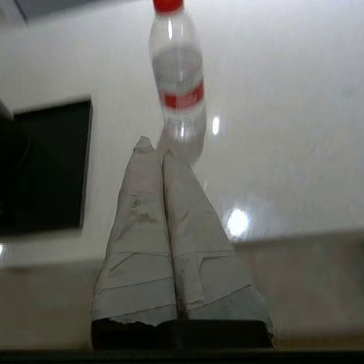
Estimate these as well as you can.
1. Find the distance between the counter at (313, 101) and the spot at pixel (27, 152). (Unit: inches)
17.2 in
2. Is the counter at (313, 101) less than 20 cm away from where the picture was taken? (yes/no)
no
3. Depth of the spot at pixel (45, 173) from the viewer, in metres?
0.476 m
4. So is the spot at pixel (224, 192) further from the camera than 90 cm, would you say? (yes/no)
no
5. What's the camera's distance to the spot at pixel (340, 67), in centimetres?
51.5 cm
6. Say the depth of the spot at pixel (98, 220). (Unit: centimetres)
43.2 cm
